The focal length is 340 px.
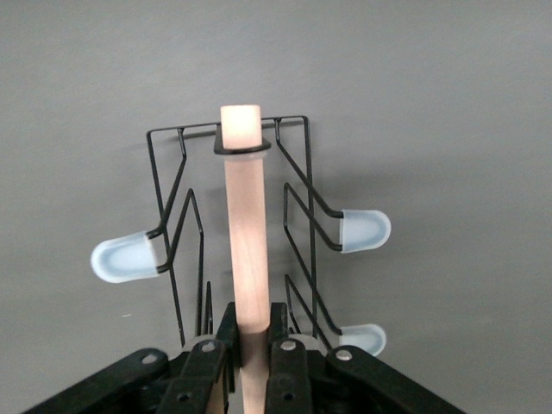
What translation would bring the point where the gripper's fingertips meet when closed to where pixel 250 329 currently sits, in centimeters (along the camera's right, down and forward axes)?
(-0.1, -1.6, -3.5)

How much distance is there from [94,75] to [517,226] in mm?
432

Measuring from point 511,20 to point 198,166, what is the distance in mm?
310

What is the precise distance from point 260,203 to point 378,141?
23.0 centimetres

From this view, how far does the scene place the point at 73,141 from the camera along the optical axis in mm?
303

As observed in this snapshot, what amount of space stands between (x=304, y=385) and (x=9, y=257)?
1.181 feet

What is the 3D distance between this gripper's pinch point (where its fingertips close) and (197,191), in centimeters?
18.7

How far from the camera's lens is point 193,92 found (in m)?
0.298

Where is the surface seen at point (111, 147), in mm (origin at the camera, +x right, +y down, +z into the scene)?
(-154, -59, 306)

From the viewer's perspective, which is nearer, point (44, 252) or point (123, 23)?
point (123, 23)

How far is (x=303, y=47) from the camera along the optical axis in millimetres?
293

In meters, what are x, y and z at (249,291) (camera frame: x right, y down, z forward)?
(-0.011, 0.030, 0.125)

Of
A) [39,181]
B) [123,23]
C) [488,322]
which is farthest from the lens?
[488,322]

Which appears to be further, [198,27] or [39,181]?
[39,181]

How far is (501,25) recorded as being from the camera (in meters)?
0.296

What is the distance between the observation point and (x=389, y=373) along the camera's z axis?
10.1 centimetres

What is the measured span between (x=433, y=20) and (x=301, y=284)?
0.275 metres

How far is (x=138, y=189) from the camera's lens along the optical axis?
1.037 ft

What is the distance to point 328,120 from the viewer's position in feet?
1.013

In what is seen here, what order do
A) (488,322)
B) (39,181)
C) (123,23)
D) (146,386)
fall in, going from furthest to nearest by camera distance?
(488,322), (39,181), (123,23), (146,386)

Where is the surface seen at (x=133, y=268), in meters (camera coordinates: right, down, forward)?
(-0.060, 0.024, 0.137)

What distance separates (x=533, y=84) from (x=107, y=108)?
392mm

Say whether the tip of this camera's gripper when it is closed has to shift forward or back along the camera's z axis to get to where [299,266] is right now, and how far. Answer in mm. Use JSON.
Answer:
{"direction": "forward", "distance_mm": 177}

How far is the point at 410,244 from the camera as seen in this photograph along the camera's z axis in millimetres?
341

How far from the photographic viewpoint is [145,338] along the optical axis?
0.353 metres

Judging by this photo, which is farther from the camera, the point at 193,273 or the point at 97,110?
the point at 193,273

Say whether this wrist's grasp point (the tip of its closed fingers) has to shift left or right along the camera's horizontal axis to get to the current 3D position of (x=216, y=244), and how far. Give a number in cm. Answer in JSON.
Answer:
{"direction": "left", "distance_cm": 5.1}
